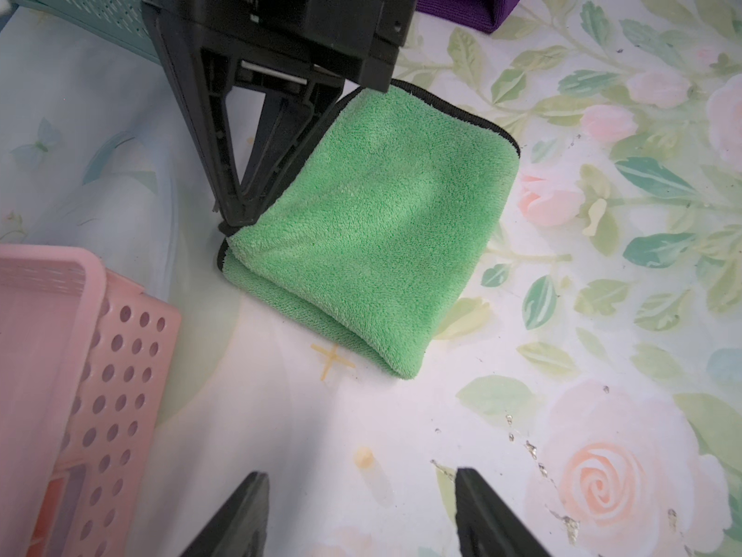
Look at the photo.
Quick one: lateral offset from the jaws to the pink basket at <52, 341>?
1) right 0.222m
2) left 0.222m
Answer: 2)
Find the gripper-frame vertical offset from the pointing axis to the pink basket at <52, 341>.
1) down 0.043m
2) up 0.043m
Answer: 1)
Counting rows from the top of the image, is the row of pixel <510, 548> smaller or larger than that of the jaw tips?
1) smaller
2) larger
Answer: 2)
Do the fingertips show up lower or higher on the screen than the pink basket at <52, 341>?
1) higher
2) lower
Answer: 2)
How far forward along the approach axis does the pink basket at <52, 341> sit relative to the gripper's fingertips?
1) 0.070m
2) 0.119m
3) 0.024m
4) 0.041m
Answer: 2)
